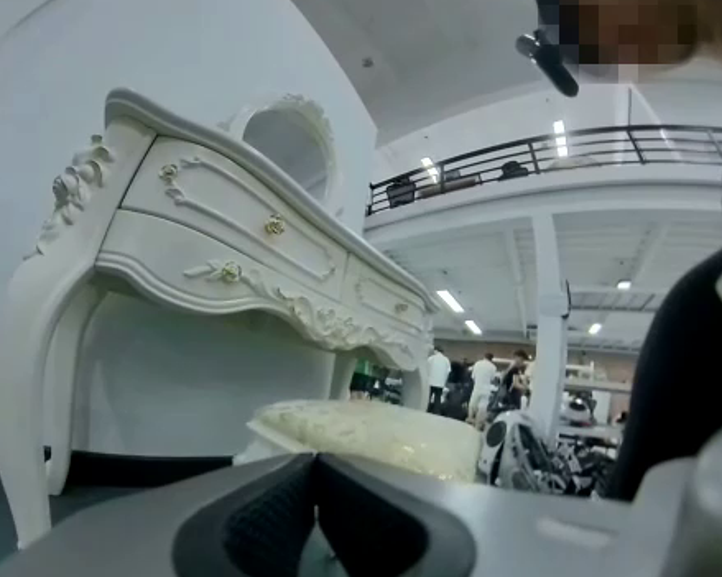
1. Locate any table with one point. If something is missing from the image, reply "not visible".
237,239
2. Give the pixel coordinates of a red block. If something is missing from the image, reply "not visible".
not visible
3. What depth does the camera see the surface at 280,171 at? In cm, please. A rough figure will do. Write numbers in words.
Thirty-six centimetres
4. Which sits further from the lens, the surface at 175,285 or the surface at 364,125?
The surface at 364,125
